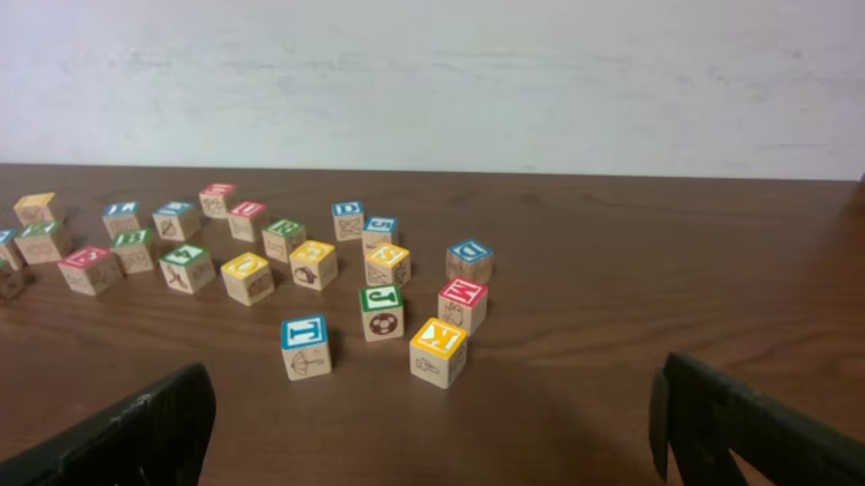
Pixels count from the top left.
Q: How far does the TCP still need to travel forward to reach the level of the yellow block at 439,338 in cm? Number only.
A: 17.1
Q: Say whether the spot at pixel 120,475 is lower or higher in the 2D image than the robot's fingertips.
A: Lower.
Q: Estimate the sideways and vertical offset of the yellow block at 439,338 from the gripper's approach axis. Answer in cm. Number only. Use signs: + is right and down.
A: [+0.7, +11.2]
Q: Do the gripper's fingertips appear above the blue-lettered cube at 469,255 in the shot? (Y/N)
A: N.
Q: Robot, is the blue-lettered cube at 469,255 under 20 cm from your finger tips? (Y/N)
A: N.
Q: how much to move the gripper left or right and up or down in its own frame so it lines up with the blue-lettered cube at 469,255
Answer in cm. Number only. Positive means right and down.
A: [+3.4, +9.9]
